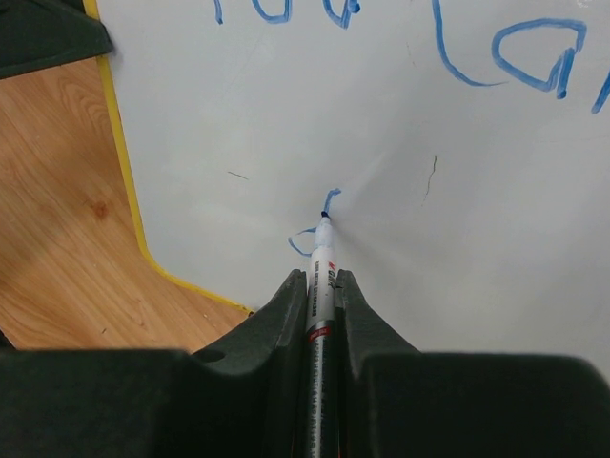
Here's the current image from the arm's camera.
Query: Along the viewing direction, how far away is the spot at x=214, y=192?
Result: The distance between the lens and the spot at x=214, y=192 is 8.4 in.
Query: Please report the distance between the lens and the spot at x=28, y=77.
Result: The distance between the lens and the spot at x=28, y=77 is 15.3 in.
Query: Estimate the distance that separates the spot at x=399, y=243 and the spot at x=141, y=191.
Result: distance from the spot at x=399, y=243 to the spot at x=141, y=191 is roughly 5.7 in
Query: distance camera the spot at x=206, y=128
Result: The camera is separated from the spot at x=206, y=128 by 7.5 in.
